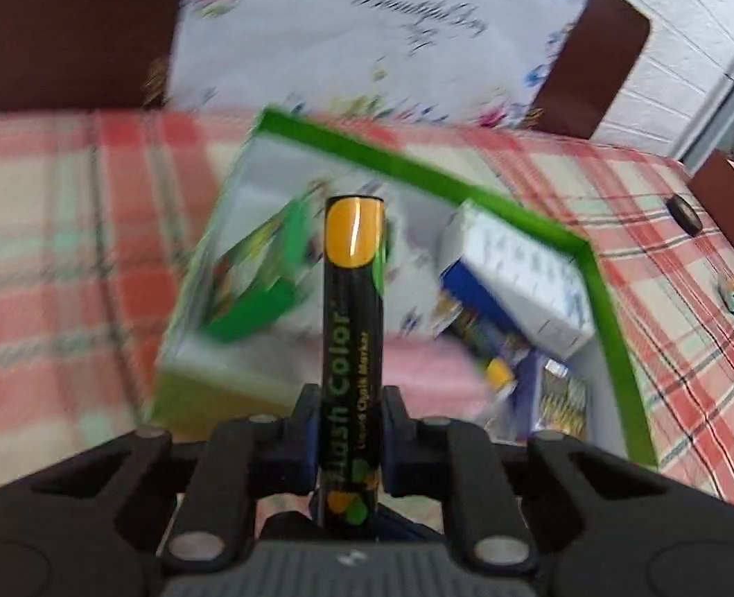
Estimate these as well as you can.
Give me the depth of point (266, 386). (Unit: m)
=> 0.191
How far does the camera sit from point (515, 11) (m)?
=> 0.490
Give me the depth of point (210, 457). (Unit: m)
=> 0.083
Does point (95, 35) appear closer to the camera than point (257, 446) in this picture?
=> no
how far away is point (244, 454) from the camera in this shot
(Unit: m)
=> 0.085
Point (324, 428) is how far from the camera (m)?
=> 0.119
